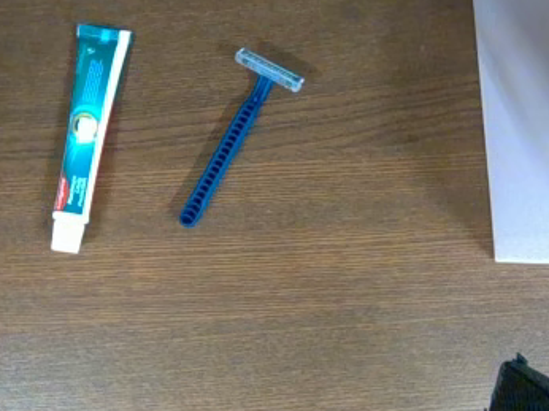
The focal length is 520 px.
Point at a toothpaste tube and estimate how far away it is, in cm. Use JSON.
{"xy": [105, 43], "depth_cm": 32.8}
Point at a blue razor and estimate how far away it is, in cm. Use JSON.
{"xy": [273, 75], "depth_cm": 31.7}
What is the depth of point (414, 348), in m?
0.309
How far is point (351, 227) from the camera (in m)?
0.318
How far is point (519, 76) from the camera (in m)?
0.267
